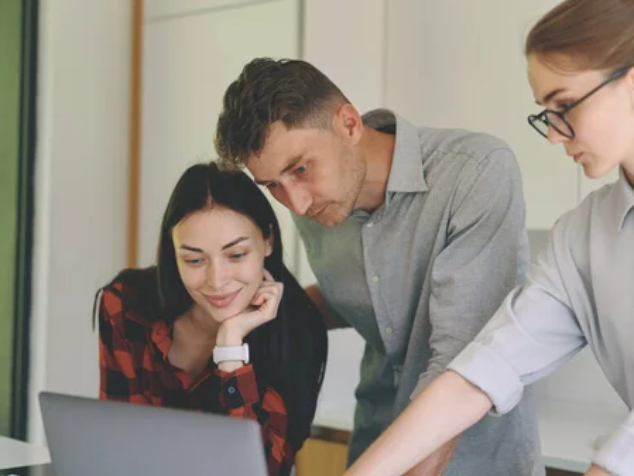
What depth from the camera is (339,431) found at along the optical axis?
3027 mm

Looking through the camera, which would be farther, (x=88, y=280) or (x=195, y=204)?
(x=88, y=280)

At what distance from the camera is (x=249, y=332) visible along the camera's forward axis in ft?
6.64

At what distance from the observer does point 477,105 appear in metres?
3.01

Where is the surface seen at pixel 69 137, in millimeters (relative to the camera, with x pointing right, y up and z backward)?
(-878, 356, -3747)

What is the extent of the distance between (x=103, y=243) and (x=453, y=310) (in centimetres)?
243

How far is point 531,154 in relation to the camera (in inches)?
114

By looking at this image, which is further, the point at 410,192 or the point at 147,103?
the point at 147,103

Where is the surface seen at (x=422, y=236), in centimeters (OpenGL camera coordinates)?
(19, 0, -184)

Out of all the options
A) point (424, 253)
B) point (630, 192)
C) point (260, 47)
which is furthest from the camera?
point (260, 47)

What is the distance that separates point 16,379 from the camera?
12.1 ft

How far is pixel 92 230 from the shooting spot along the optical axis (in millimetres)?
3848

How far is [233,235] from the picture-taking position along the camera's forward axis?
1.97 meters

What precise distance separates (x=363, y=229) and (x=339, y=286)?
0.48 ft

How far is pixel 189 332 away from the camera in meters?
2.13

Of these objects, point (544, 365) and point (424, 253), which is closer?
point (544, 365)

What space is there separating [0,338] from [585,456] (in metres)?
2.08

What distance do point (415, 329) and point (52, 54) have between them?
2279 mm

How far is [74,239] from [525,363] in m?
2.57

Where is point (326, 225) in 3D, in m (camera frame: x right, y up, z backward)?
(0.02, 0.02, -1.90)

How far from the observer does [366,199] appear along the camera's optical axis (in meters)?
1.91

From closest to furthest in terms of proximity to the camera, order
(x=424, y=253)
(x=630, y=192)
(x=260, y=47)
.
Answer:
(x=630, y=192) → (x=424, y=253) → (x=260, y=47)

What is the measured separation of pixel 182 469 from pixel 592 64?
0.72 meters
